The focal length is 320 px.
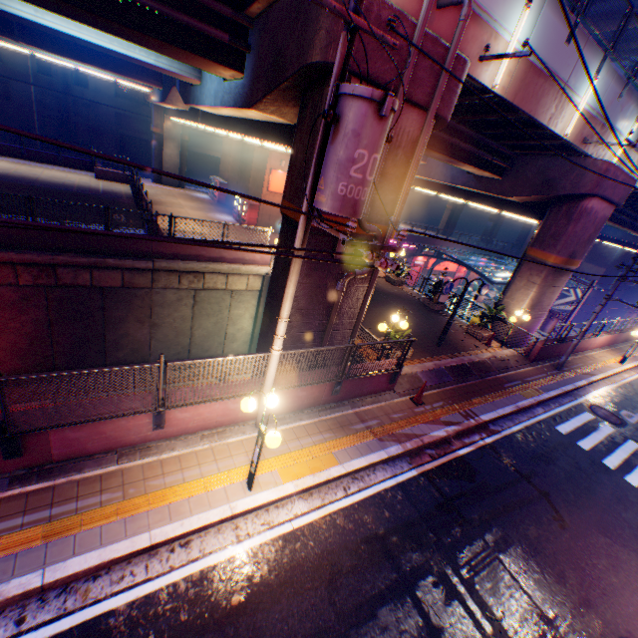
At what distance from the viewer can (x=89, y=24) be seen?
8.29 metres

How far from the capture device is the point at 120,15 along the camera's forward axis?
7.43 meters

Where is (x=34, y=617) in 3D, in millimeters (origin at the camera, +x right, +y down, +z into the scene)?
(-3910, 4102, 4383)

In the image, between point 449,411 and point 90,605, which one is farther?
point 449,411

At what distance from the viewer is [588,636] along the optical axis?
594 centimetres

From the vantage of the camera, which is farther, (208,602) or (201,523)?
(201,523)

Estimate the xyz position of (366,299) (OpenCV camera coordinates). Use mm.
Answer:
(1453, -597, 9789)

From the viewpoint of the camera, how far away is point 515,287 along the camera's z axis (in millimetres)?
16969

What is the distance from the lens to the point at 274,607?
5.15 metres

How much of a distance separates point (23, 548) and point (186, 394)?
10.3 feet

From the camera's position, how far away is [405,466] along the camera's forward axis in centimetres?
843

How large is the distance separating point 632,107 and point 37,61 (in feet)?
158

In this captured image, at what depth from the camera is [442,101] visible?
25.7 feet

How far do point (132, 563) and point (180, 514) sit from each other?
36.0 inches

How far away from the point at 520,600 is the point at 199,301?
1645cm

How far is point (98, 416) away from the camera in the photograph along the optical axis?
5.83 m

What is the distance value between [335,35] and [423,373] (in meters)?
10.3

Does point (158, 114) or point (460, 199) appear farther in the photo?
point (158, 114)

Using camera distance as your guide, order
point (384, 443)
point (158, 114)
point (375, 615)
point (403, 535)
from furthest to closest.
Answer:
point (158, 114)
point (384, 443)
point (403, 535)
point (375, 615)

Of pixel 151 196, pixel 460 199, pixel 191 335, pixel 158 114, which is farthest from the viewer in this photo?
pixel 158 114

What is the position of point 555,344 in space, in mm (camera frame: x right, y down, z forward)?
(12397, 1331, 16703)

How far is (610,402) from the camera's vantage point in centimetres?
1505

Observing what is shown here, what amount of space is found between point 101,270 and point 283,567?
46.1 ft
